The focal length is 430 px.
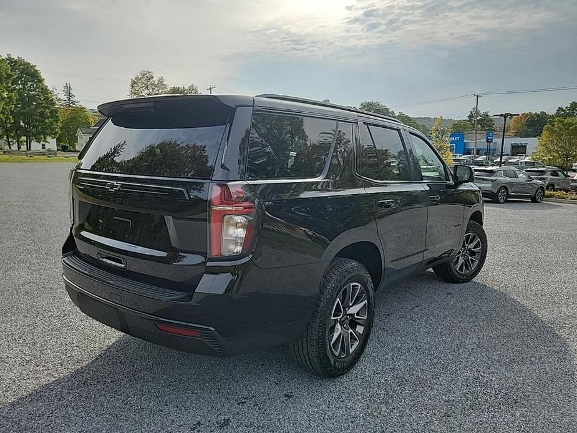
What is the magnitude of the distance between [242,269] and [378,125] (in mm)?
2010

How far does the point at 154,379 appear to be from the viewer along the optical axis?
2.92 meters

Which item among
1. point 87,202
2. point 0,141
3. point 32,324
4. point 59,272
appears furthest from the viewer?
point 0,141

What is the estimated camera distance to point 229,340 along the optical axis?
2350mm

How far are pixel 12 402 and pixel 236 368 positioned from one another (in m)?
1.40

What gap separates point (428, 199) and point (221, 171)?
8.07 ft

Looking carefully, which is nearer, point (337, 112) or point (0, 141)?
point (337, 112)

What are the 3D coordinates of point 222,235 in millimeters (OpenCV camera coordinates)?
(-351, 101, 2266)

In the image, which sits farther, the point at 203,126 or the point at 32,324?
the point at 32,324

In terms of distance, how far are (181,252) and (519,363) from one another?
270 cm

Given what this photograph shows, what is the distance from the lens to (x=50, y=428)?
93.7 inches

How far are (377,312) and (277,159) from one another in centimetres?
231

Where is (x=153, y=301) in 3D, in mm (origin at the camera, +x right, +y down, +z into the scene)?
(-748, 470, 2355)

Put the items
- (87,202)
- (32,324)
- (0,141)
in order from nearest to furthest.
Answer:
(87,202), (32,324), (0,141)

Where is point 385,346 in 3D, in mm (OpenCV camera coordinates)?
(799, 1068, 3500)

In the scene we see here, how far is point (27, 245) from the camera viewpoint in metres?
6.55

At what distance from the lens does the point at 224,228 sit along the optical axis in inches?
89.2

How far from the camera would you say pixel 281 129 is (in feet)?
8.83

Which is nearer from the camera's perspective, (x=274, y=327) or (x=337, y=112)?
(x=274, y=327)

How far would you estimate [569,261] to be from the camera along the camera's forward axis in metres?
6.68

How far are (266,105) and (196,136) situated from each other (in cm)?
48

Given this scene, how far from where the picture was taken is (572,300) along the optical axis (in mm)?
4793

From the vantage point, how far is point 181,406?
2.63 metres
